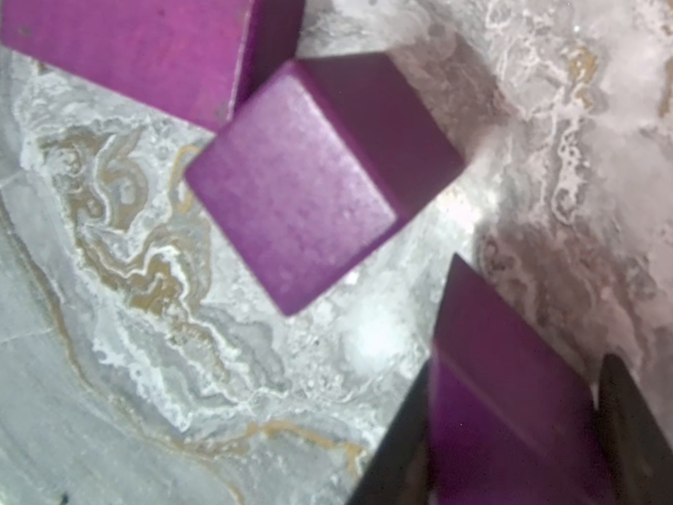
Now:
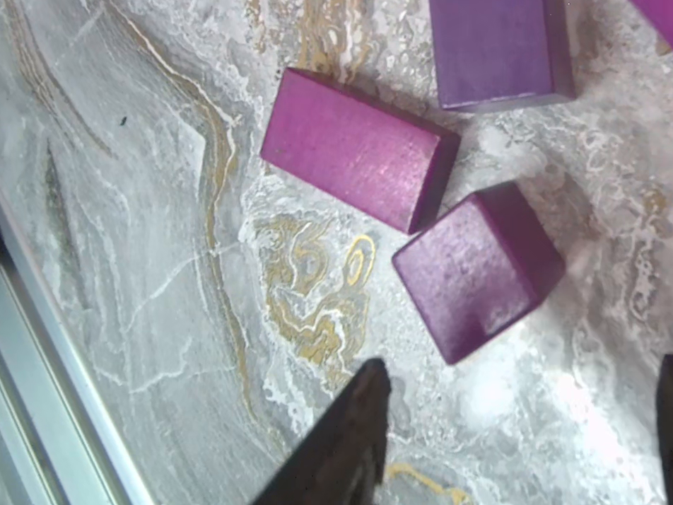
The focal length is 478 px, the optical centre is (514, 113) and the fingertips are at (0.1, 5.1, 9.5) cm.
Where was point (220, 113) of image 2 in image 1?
out of view
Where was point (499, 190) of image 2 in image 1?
[349, 61]
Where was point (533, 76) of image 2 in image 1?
out of view
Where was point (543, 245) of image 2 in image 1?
[428, 137]
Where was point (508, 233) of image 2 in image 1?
[351, 119]
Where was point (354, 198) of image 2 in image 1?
[144, 90]
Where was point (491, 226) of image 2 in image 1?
[323, 110]
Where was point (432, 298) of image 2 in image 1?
[250, 223]
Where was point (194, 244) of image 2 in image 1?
out of view
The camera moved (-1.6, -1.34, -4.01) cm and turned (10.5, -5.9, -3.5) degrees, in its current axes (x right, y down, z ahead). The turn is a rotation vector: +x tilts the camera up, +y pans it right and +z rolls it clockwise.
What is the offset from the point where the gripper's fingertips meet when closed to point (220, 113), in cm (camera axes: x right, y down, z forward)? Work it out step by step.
Match in image 1: out of view, so can't triangulate
Depth by eye: about 17.7 cm
Right of the camera = (x - centre x) * depth / focal length = (220 - 514) * 17.7 / 478 = -10.9 cm
Down from the camera = (y - centre y) * depth / focal length = (113 - 113) * 17.7 / 478 = 0.0 cm
Offset = (right, down, depth) - fingertips = (-10.9, 0.0, 17.7) - (0.1, 5.1, 9.5) = (-11.0, -5.1, 8.2) cm
If I closed now, would that point be between the fingertips? no
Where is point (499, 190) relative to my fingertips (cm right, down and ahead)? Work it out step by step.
Match in image 1: (349, 61)
Lens distortion: small
Without the rotation = (349, 61) rotated by (-10.5, 5.9, 3.5) degrees = (404, 141)
Disparity in x = 404 - 499 = -95 px
Pixels from centre = 404 - 514 = -110 px
Depth = (focal length * move right - pixels from centre * move ahead) / disparity = (478 * (-1.6) - (-110) * (-4.01)) / (-95) = (-764.8 - 441.1) / (-95) = -1205.9 / (-95) = 12.7 cm
Right of the camera = (x - centre x) * depth / focal length = (499 - 514) * 12.7 / 478 = -0.4 cm
Down from the camera = (y - centre y) * depth / focal length = (190 - 113) * 12.7 / 478 = 2.0 cm
Offset = (right, down, depth) - fingertips = (-0.4, 2.0, 12.7) - (0.1, 5.1, 9.5) = (-0.5, -3.1, 3.2) cm
If I closed now, would that point be between the fingertips? no
